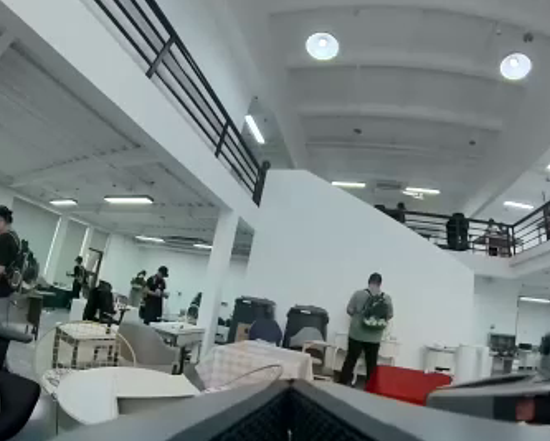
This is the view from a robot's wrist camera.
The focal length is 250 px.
Which would the camera see as farther away: pixel (459, 248) or pixel (468, 362)?

Pixel (459, 248).

Between pixel (350, 165) and pixel (436, 400), which is further from where the shot was taken?

Pixel (350, 165).

Find the depth of pixel (220, 235). Roughly is fine.

395 cm.

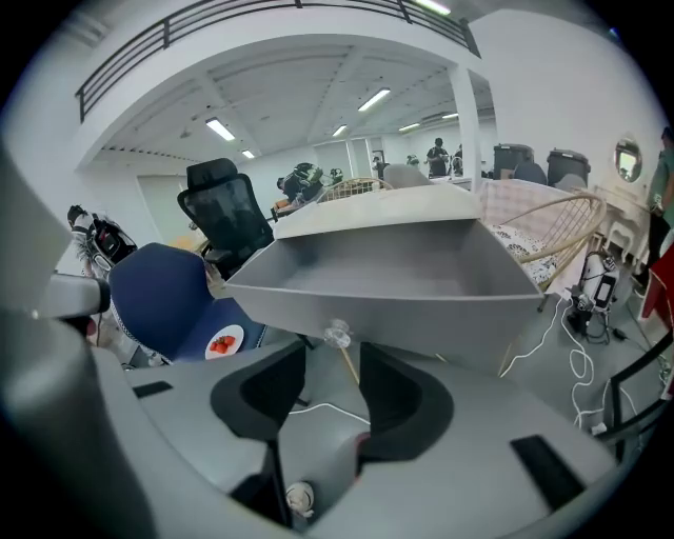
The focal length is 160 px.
Which would the camera see as farther away: pixel (257, 224) or pixel (204, 338)?

Pixel (257, 224).

Between pixel (293, 256) and pixel (330, 380), which is further from where the shot was taken?

Pixel (330, 380).

Find the depth of pixel (237, 198). Roughly is fine.

96 cm.

